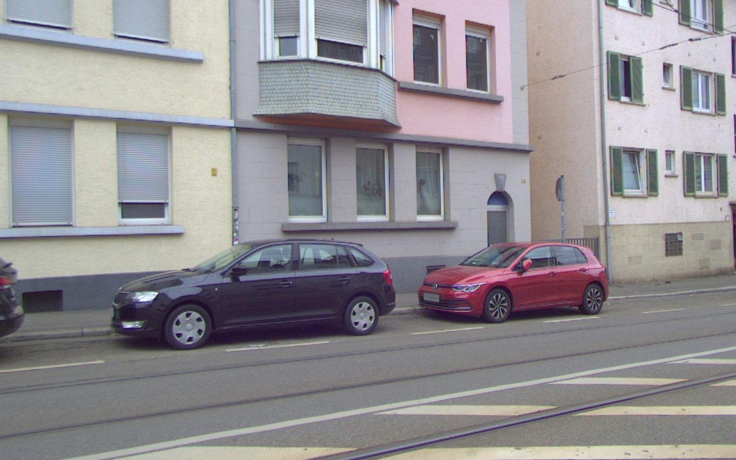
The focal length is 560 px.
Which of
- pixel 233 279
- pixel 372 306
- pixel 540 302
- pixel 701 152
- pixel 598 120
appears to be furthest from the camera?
pixel 701 152

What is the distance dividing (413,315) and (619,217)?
1081 centimetres

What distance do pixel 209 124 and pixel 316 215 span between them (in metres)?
2.90

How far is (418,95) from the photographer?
13922 mm

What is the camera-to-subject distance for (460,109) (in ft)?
47.9

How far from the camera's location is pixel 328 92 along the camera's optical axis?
39.3 ft

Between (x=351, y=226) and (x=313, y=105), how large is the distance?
111 inches

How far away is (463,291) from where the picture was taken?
992 cm

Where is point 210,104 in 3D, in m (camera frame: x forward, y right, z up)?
(11.33, -3.17, 2.44)

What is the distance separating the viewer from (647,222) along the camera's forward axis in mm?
18522

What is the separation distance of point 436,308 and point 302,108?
199 inches

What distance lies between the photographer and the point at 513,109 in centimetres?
1559

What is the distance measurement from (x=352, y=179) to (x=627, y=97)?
34.6 ft

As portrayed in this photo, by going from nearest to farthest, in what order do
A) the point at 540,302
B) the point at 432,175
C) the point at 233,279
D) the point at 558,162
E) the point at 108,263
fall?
the point at 233,279, the point at 108,263, the point at 540,302, the point at 432,175, the point at 558,162

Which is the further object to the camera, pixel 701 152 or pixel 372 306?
pixel 701 152

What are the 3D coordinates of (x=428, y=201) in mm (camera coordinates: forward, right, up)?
(14715, 1604, 710)

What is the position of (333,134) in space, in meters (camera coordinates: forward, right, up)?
(12.75, -0.78, 2.09)

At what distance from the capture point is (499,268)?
1030 centimetres

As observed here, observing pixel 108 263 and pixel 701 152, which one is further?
pixel 701 152

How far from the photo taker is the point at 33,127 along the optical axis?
10071 millimetres

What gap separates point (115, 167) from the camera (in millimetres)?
10711

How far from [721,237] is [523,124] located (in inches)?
421

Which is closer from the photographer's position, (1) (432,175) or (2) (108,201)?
(2) (108,201)
